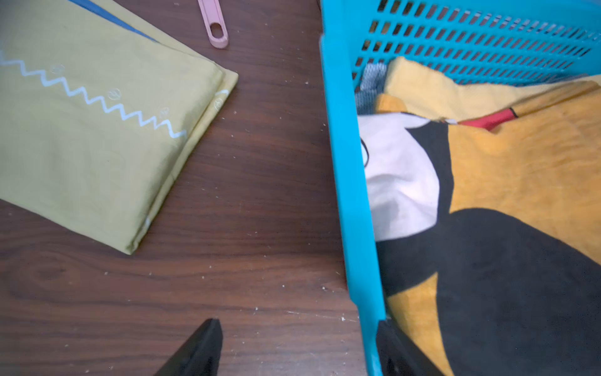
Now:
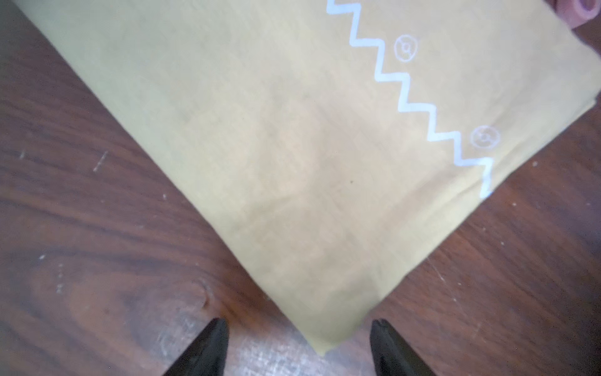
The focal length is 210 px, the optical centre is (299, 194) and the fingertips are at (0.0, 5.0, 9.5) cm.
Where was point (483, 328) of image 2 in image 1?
[244, 205]
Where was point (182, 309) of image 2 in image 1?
[39, 268]
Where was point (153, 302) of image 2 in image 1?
[19, 271]
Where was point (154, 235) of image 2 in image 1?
[10, 235]
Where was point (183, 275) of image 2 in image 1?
[34, 250]
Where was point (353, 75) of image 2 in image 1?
[94, 116]
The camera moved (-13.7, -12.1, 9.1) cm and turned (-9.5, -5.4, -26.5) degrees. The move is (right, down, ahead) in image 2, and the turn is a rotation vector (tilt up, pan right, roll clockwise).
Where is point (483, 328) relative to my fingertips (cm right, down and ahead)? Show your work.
Match in image 1: (244, 205)
Lens distortion: small
Without the rotation = (244, 205) rotated by (9.5, 5.4, 26.5) degrees = (272, 150)
Shift in x = 272 - 483 = -211 px
Pixels from centre = 272 - 299 = -27 px
Depth = (focal length · move right - pixels from centre · move ahead) / shift = (210 · (-13.7) - (-27) · 9.1) / (-211) = (-2877 - (-245.7)) / (-211) = -2631.3 / (-211) = 12.5 cm
Right of the camera ≈ 11.0 cm
Down from the camera ≈ 7.5 cm
From the fingertips = (right, down, depth) - fingertips = (11.0, 7.5, 12.5) - (0.0, 5.0, 9.5) = (11.0, 2.5, 3.0) cm
Between the fingers? no
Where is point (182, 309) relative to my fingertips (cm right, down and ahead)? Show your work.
Match in image 1: (39, 268)
Lens distortion: small
Without the rotation = (39, 268) rotated by (9.5, 5.4, 26.5) degrees = (86, 121)
Shift in y = 121 - 309 = -188 px
Pixels from centre = 121 - 194 = -73 px
Depth = (focal length · move down - pixels from centre · move ahead) / shift = (210 · (-12.1) - (-73) · 9.1) / (-188) = (-2541 - (-664.3)) / (-188) = -1876.7 / (-188) = 10.0 cm
Right of the camera ≈ -5.6 cm
Down from the camera ≈ 5.1 cm
From the fingertips = (right, down, depth) - fingertips = (-5.6, 5.1, 10.0) - (0.0, 5.0, 9.5) = (-5.6, 0.1, 0.5) cm
Between the fingers? no
